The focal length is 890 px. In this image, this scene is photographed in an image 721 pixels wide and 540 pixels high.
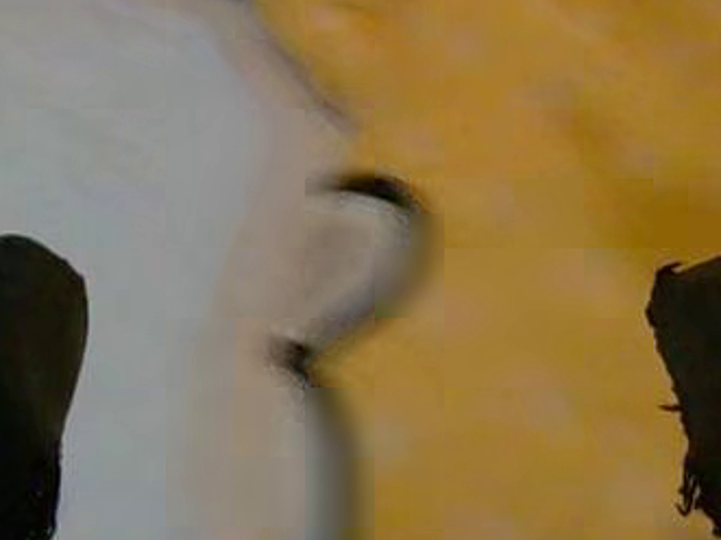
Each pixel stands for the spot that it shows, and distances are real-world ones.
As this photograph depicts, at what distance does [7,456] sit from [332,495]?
11.7cm

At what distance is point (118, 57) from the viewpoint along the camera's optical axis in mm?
310

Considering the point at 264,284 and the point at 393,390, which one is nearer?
the point at 393,390

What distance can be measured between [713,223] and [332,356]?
0.271 ft

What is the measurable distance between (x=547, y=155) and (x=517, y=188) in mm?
10

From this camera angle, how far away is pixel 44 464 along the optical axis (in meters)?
0.082

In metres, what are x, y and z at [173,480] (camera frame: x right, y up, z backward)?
(-0.046, -0.051, -0.219)

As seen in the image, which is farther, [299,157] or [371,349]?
[299,157]

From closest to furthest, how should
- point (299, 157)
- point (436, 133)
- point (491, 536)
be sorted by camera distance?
1. point (491, 536)
2. point (436, 133)
3. point (299, 157)

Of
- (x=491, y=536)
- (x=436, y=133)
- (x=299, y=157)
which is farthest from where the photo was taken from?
(x=299, y=157)

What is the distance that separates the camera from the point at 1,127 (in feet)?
0.946

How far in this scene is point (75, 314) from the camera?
0.333 ft

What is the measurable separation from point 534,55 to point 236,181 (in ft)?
0.342

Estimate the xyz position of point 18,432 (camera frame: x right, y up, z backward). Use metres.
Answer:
(-0.030, -0.014, -0.078)

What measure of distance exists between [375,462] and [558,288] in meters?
0.052

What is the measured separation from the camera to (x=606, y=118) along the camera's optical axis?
0.649 feet

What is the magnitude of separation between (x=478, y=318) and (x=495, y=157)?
0.039m

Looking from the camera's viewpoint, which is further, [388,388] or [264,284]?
[264,284]

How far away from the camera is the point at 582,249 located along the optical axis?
190mm

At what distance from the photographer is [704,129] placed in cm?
18.9

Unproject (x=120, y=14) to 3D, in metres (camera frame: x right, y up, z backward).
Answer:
(-0.091, 0.097, -0.326)

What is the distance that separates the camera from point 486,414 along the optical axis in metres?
0.183

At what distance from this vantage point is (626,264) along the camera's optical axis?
18.7cm
